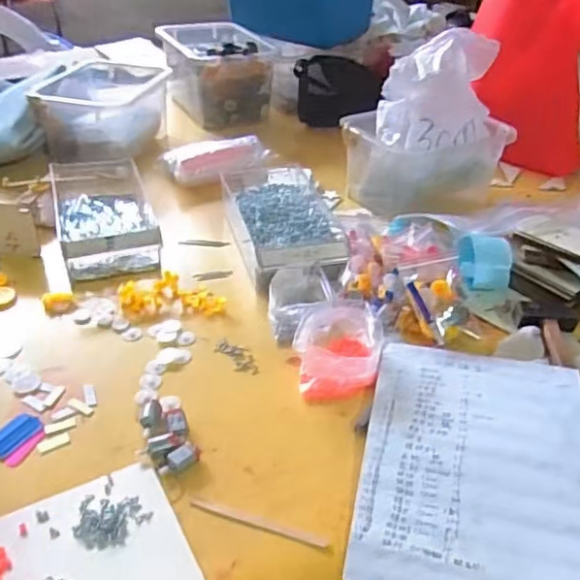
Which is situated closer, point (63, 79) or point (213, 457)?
point (213, 457)

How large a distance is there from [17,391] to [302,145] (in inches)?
33.36

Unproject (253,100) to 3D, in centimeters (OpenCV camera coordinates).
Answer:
(-7.8, -40.4, 128.9)

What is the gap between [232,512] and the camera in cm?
51.1

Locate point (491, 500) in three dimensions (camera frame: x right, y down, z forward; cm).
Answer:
(17.2, 18.1, 51.8)

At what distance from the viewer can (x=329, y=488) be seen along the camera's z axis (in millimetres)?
533

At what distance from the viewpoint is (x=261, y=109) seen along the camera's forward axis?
1.308 meters

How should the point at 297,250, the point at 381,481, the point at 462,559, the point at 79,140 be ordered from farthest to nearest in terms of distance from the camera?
1. the point at 79,140
2. the point at 297,250
3. the point at 381,481
4. the point at 462,559

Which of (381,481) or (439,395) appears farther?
(439,395)

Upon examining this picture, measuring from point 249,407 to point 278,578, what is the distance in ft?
0.589

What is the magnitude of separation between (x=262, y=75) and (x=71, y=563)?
1015mm

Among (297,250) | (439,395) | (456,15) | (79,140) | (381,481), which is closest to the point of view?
(381,481)

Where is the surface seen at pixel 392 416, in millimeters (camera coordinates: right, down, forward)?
(99, 123, 587)

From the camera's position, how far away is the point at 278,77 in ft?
4.377

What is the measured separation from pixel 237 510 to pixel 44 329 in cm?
34.1

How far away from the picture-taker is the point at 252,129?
1.294 metres

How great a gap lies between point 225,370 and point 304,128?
2.628ft

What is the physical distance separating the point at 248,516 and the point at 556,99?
3.148 feet

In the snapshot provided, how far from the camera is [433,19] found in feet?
4.914

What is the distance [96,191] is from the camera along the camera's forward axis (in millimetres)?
969

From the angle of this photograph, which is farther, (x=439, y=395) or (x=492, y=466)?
(x=439, y=395)

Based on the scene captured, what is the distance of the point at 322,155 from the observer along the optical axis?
1278mm

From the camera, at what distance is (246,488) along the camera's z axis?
1.747 ft
